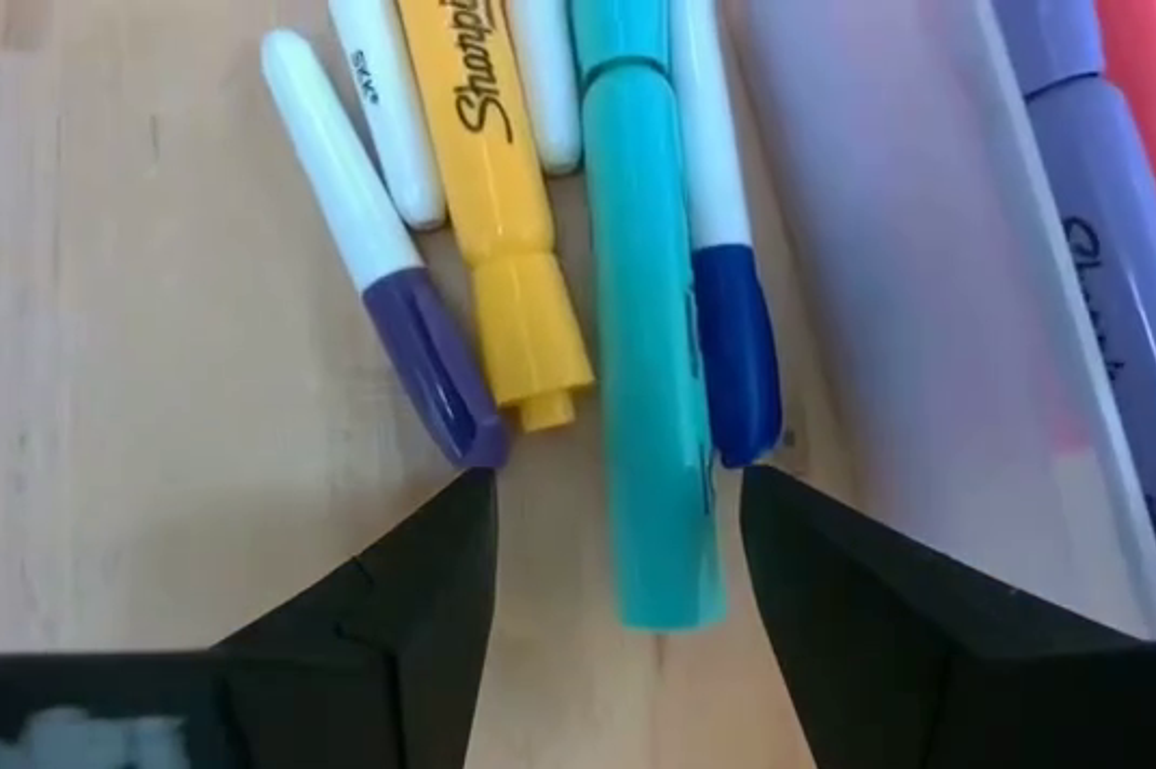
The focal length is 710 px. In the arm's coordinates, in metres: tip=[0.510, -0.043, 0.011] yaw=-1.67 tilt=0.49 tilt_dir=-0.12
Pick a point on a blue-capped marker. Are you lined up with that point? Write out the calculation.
Blue-capped marker: at (724, 281)
Spot straight below the gripper: (634, 502)
Error right in the picture ≈ 0.016 m
Error up in the picture ≈ 0.036 m
Picture right, in the arm's axes = (cos(yaw), sin(yaw)) = (cos(-1.67), sin(-1.67)) = (-0.099, -0.995)
Picture up, in the arm's axes = (-sin(yaw), cos(yaw)) = (0.995, -0.099)
Move = error right × picture right + error up × picture up = 0.016 × (-0.099, -0.995) + 0.036 × (0.995, -0.099) = (0.034, -0.019) m
Goal = tip + move = (0.510, -0.043) + (0.034, -0.019) = (0.544, -0.062) m
Length of the move = √(0.034² + (-0.019)²) = 0.039 m
Lined up (within 0.02 m)? 0.039 ≥ 0.02, so no
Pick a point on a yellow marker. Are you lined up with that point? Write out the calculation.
Yellow marker: at (495, 206)
Spot straight below the gripper: (634, 502)
Error right in the picture ≈ -0.022 m
Error up in the picture ≈ 0.048 m
Picture right, in the arm's axes = (cos(yaw), sin(yaw)) = (cos(-1.67), sin(-1.67)) = (-0.099, -0.995)
Picture up, in the arm's axes = (-sin(yaw), cos(yaw)) = (0.995, -0.099)
Move = error right × picture right + error up × picture up = -0.022 × (-0.099, -0.995) + 0.048 × (0.995, -0.099) = (0.050, 0.017) m
Goal = tip + move = (0.510, -0.043) + (0.050, 0.017) = (0.560, -0.026) m
Length of the move = √(0.050² + 0.017²) = 0.053 m
Lined up (within 0.02 m)? 0.053 ≥ 0.02, so no
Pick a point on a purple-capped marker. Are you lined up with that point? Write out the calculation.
Purple-capped marker: at (390, 273)
Spot straight below the gripper: (634, 502)
Error right in the picture ≈ -0.040 m
Error up in the picture ≈ 0.038 m
Picture right, in the arm's axes = (cos(yaw), sin(yaw)) = (cos(-1.67), sin(-1.67)) = (-0.099, -0.995)
Picture up, in the arm's axes = (-sin(yaw), cos(yaw)) = (0.995, -0.099)
Move = error right × picture right + error up × picture up = -0.040 × (-0.099, -0.995) + 0.038 × (0.995, -0.099) = (0.042, 0.036) m
Goal = tip + move = (0.510, -0.043) + (0.042, 0.036) = (0.552, -0.007) m
Length of the move = √(0.042² + 0.036²) = 0.055 m
Lined up (within 0.02 m)? 0.055 ≥ 0.02, so no
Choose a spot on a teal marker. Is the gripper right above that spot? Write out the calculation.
Teal marker: at (647, 325)
Spot straight below the gripper: (634, 502)
Error right in the picture ≈ 0.002 m
Error up in the picture ≈ 0.028 m
Picture right, in the arm's axes = (cos(yaw), sin(yaw)) = (cos(-1.67), sin(-1.67)) = (-0.099, -0.995)
Picture up, in the arm's axes = (-sin(yaw), cos(yaw)) = (0.995, -0.099)
Move = error right × picture right + error up × picture up = 0.002 × (-0.099, -0.995) + 0.028 × (0.995, -0.099) = (0.028, -0.005) m
Goal = tip + move = (0.510, -0.043) + (0.028, -0.005) = (0.538, -0.048) m
Length of the move = √(0.028² + (-0.005)²) = 0.028 m
Lined up (within 0.02 m)? 0.028 ≥ 0.02, so no
